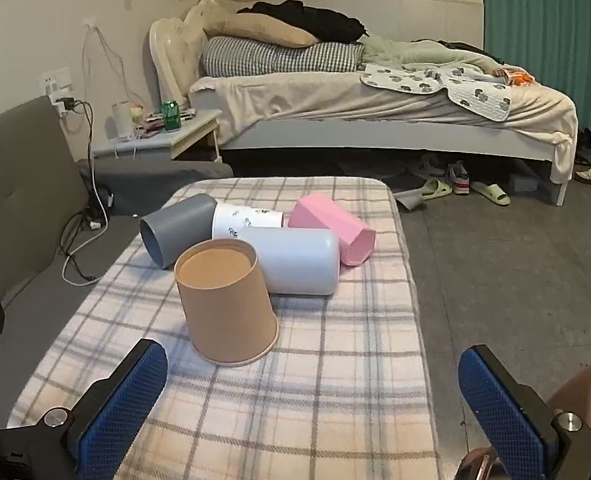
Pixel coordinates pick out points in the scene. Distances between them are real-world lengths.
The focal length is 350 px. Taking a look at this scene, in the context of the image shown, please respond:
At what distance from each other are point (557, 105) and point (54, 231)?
2085 mm

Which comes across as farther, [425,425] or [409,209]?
[409,209]

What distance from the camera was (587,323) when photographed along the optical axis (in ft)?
2.765

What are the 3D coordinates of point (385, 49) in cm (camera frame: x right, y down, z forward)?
(55.1, -119.4, 191.5)

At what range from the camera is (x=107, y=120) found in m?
1.261

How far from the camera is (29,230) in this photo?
767 millimetres

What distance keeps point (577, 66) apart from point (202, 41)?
3230 mm

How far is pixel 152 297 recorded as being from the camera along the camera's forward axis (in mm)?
388

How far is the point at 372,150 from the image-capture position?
1.899m

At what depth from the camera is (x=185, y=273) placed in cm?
28.1

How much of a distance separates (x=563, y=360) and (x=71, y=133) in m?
1.795

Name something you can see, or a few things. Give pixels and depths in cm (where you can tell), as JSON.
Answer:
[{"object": "pale blue-grey cup", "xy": [297, 259], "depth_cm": 34.0}, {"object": "pink cup", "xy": [334, 229]}, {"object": "bed", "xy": [371, 111], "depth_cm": 147.3}]

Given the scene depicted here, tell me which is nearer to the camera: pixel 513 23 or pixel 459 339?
pixel 459 339

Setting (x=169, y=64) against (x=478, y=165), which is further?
(x=478, y=165)

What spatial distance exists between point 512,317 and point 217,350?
100.3 centimetres

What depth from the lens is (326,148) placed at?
77.57 inches

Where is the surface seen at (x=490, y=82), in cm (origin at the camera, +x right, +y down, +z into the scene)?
(92.2, -75.9, 136.8)

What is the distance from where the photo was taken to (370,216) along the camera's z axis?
50.7cm
